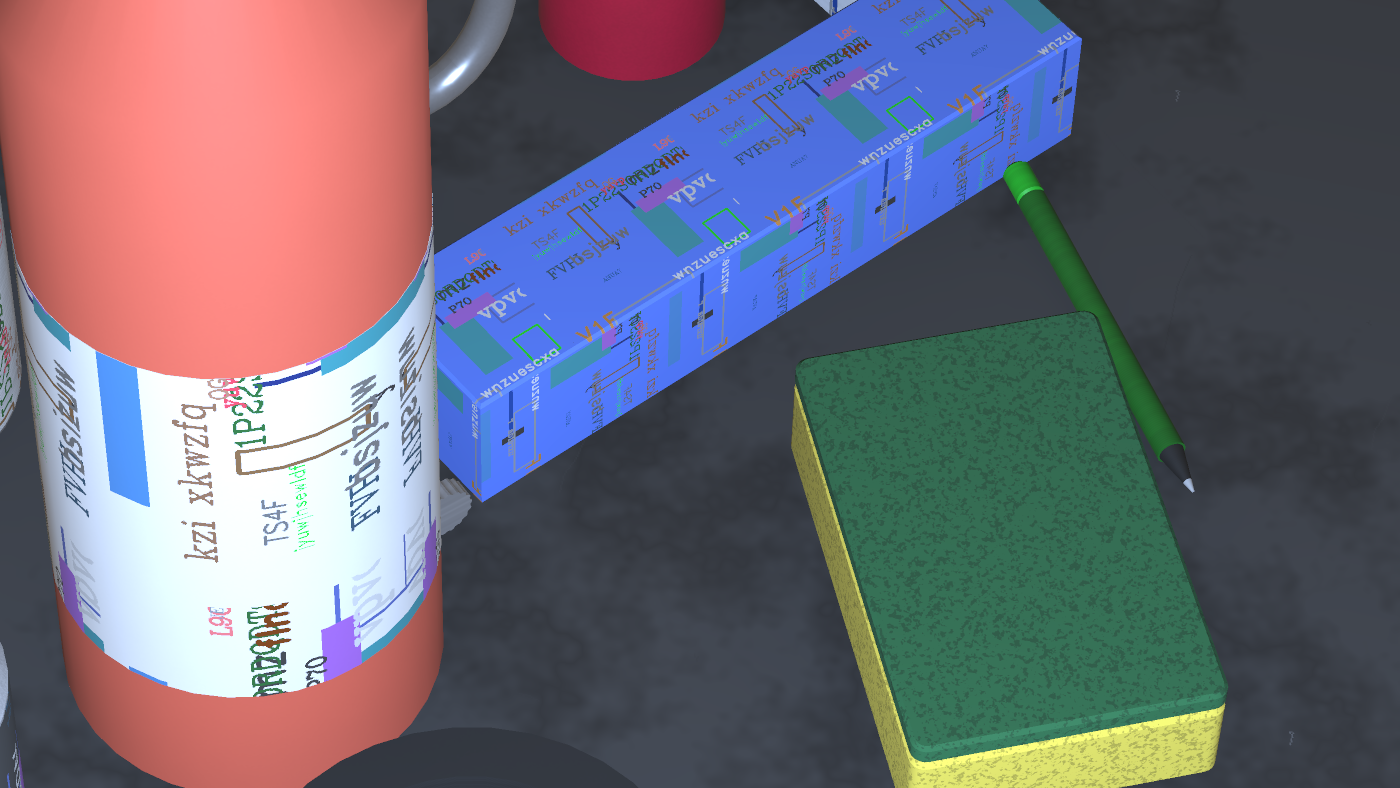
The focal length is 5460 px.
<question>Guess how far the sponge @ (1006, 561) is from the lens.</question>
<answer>1.24 m</answer>
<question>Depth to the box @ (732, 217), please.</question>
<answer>1.29 m</answer>
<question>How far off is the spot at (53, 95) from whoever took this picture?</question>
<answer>1.06 m</answer>
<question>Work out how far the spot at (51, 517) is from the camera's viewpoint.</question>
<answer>1.20 m</answer>
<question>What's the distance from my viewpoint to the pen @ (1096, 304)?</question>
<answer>1.32 m</answer>
